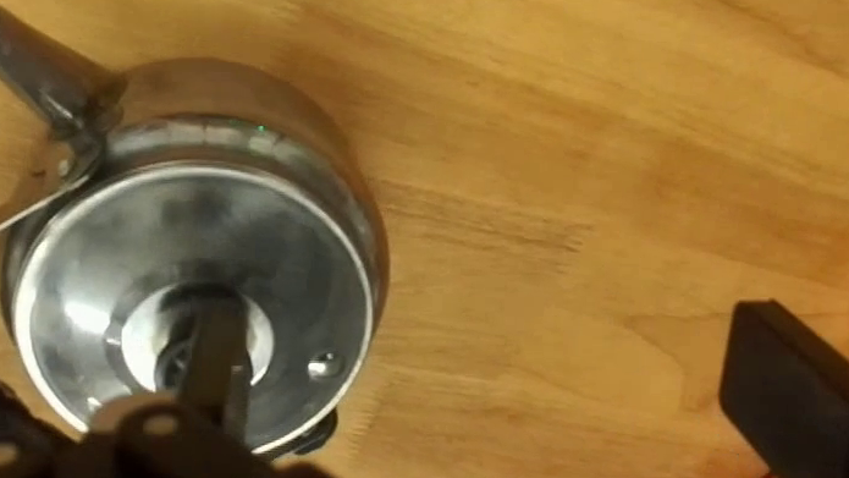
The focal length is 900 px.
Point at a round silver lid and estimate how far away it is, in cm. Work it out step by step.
Position in the image: (185, 226)
Opposite edges: (18, 279), (373, 324)
Apparent size = sqrt((373 - 18)^2 + (324 - 279)^2) = 358 px
Actual size ≈ 8.7 cm
Depth = focal length * actual size / apparent size = 900 * 8.7 / 358 = 21.9 cm
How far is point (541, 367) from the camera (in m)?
0.353
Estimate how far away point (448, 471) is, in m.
0.373
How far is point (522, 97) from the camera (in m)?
0.299
